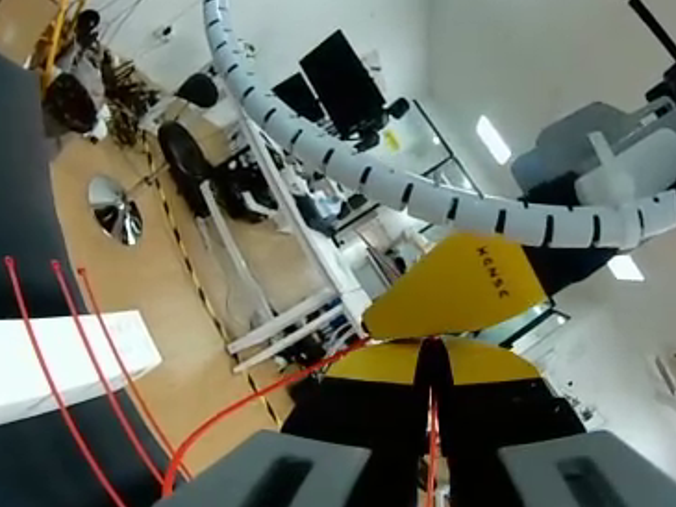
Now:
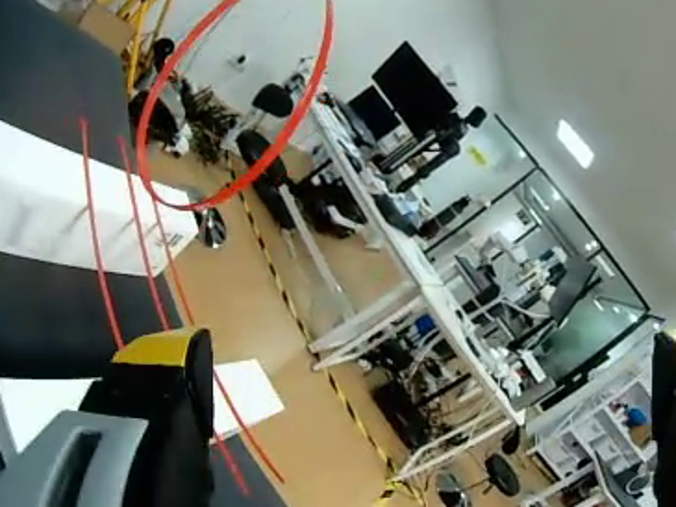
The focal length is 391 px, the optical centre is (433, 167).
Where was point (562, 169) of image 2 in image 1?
[475, 160]
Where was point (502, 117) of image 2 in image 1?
[421, 103]
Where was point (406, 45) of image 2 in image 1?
[339, 33]
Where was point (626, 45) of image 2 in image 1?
[564, 59]
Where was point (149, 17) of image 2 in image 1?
out of view
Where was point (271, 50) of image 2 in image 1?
[199, 24]
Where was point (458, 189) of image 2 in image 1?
hidden
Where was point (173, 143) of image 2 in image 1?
[91, 128]
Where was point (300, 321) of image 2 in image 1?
[217, 319]
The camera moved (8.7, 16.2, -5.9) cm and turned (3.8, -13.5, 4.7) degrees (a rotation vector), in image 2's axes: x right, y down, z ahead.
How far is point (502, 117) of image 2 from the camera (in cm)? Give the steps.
Match in image 1: (421, 103)
Lens distortion: small
Without the rotation = (421, 103) rotated by (-3.8, 13.5, -4.7) degrees = (510, 126)
Disparity in y = 126 - 117 = 9 px, too small to triangulate
Estimated depth: about 628.7 cm
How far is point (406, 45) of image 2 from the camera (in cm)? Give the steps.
Match in image 1: (339, 33)
Lens distortion: too large to triangulate
Estimated depth: about 254.7 cm
